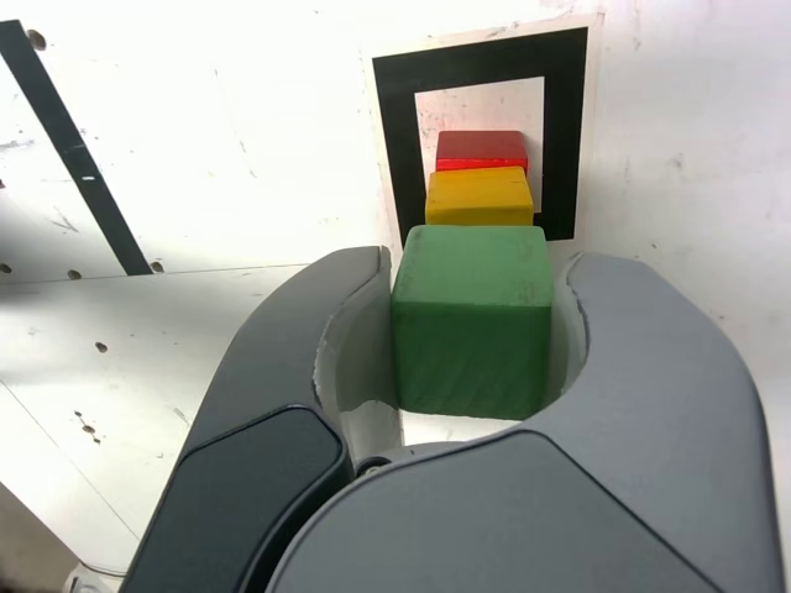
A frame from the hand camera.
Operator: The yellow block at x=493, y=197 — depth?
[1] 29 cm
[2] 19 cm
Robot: [2] 19 cm
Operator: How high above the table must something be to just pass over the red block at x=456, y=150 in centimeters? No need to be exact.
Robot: 4 cm
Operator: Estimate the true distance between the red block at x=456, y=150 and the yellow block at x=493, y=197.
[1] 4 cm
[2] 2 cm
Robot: [1] 4 cm
